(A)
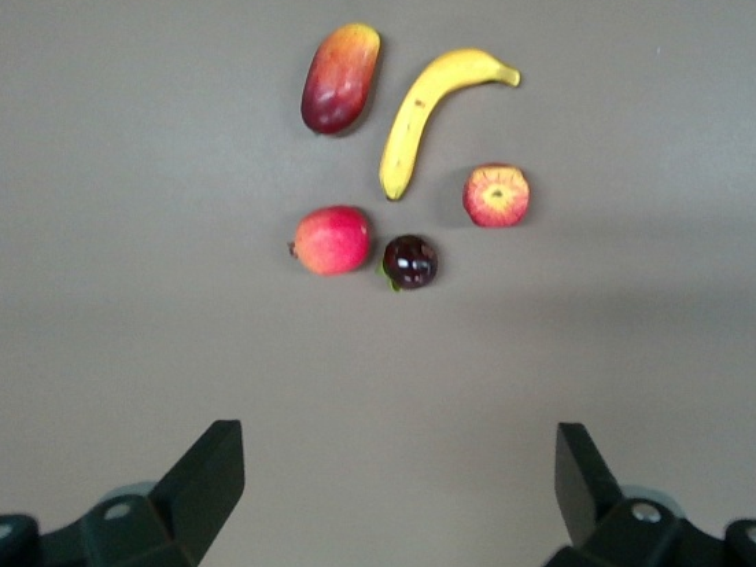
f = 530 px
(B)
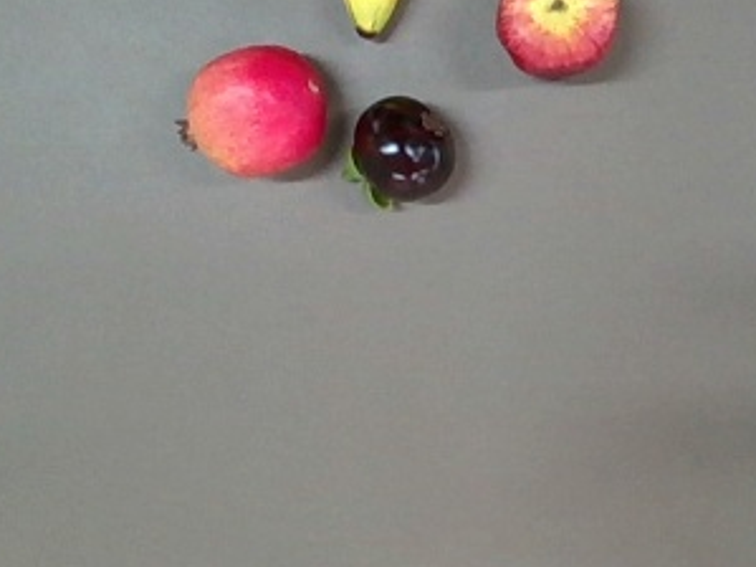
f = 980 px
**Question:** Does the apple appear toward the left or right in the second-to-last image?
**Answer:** Right.

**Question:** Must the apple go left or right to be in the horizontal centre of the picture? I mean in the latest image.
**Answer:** Left.

